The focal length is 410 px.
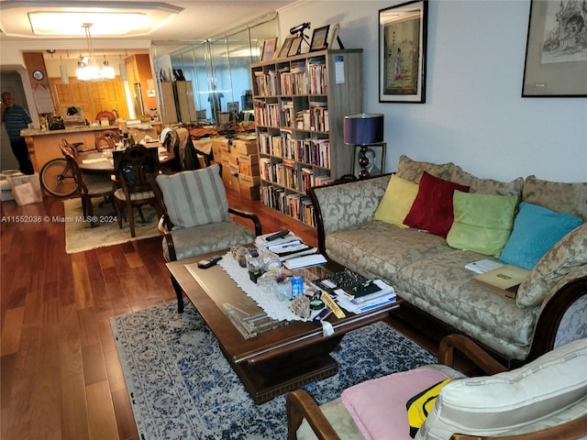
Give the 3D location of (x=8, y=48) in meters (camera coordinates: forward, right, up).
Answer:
(6.82, -4.71, 2.84)

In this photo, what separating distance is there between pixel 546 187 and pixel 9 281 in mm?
4242

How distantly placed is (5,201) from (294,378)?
646cm

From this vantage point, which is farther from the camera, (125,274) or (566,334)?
(125,274)

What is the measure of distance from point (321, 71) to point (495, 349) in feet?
9.58

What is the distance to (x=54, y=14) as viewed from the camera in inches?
184

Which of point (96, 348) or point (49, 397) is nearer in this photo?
point (49, 397)

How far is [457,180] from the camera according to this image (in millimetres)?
2967

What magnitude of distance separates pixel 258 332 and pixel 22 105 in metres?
10.4

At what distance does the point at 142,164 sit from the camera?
455 cm

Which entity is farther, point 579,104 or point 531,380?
point 579,104

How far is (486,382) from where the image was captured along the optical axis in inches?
35.9

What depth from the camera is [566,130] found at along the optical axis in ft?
7.93

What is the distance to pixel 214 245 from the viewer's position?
3.06 meters

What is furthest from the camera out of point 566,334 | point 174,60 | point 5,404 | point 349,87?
point 174,60

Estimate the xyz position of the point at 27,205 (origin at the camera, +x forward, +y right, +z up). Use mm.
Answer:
(6281, -4043, 216)

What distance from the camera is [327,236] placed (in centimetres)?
316

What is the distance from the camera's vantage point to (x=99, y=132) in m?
7.29

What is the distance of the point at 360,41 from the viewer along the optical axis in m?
3.96

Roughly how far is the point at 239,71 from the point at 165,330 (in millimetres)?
5535

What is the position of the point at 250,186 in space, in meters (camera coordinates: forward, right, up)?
(5.95, -0.62, 0.48)

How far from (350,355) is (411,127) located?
6.87 ft

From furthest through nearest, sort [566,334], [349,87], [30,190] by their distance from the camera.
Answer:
[30,190]
[349,87]
[566,334]
